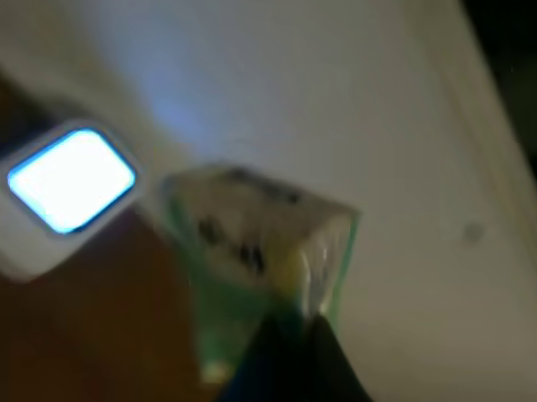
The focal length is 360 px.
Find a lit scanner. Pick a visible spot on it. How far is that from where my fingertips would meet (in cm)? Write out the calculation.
Where the fingertips would meet: at (292, 332), depth ~ 9.5 cm
Lit scanner: at (62, 183), depth ~ 32.4 cm
Forward = object depth - fingertip depth = 32.4 - 9.5 = 22.9 cm
Right of the fingertips ~ -20.7 cm
Down from the fingertips ~ -4.9 cm
Distance = sqrt(forward**2 + right**2 + down**2) = sqrt(22.9**2 + (-20.7)**2 + (-4.9)**2) = 31.3 cm
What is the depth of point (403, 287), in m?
0.414
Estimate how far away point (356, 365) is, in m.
0.550
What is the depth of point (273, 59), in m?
0.302
